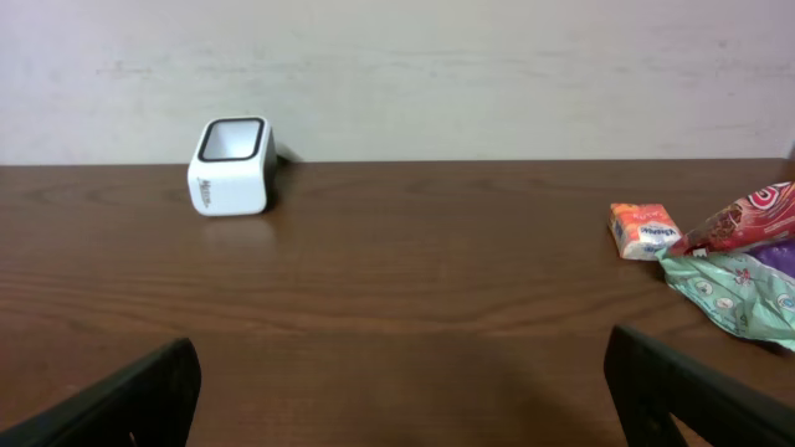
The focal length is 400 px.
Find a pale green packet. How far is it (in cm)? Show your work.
Pixel: (740, 291)
Edge pixels: (719, 326), (738, 252)
Span in the image = sqrt((738 - 719)**2 + (326 - 252)**2) = 76 px
Physical span ~ 6.2 cm
Depth = focal length * physical span / span in the image = 400 * 6.2 / 76 = 32.6 cm
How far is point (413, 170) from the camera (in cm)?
59.1
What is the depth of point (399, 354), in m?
0.306
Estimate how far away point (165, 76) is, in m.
0.566
